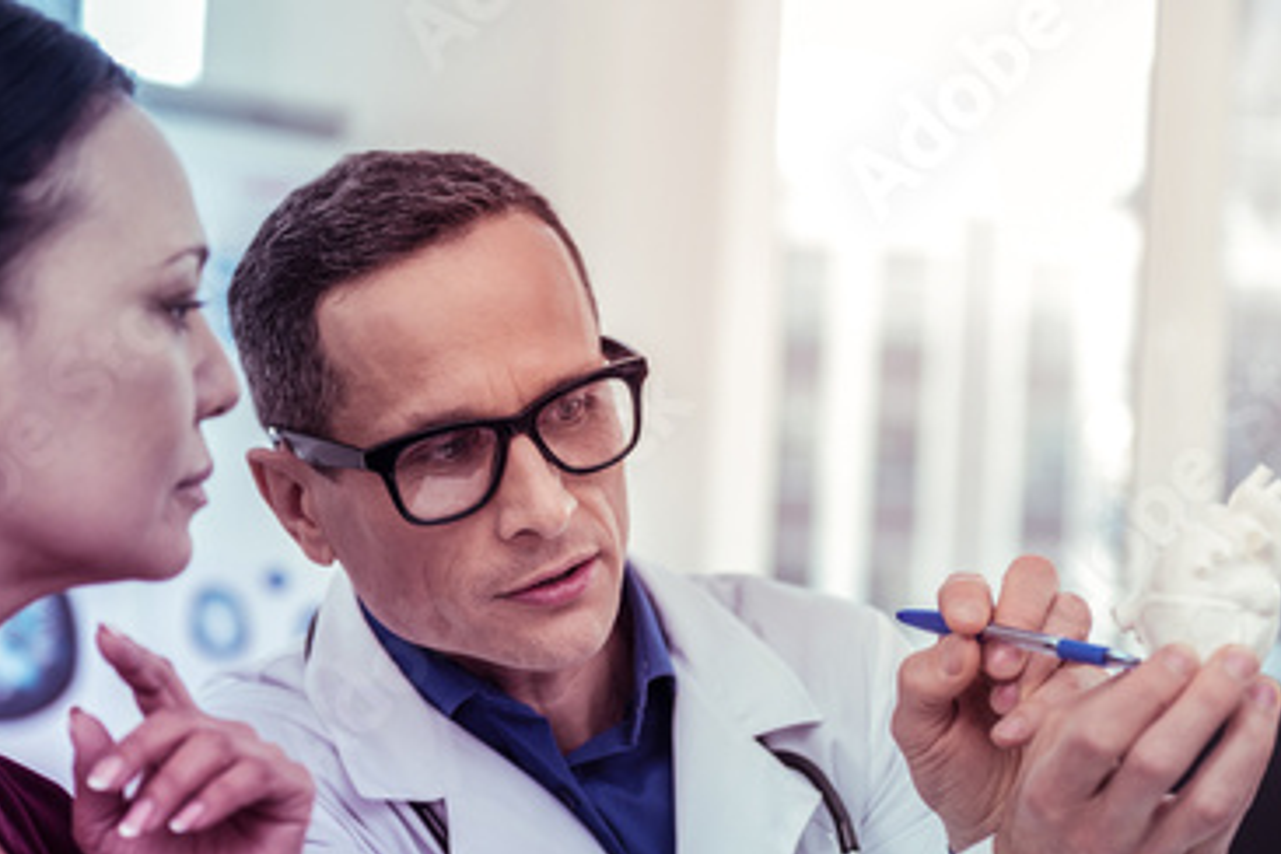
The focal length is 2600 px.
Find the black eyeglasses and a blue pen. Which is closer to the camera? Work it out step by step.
Black eyeglasses: pixel (484, 446), depth ~ 124.8 cm
Blue pen: pixel (1027, 642), depth ~ 110.7 cm
Depths: 110.7 < 124.8
Answer: blue pen
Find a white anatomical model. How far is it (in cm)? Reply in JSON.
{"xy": [1223, 572], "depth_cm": 107.0}
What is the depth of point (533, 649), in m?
1.257
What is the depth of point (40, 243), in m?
0.947
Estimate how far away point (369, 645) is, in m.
1.335
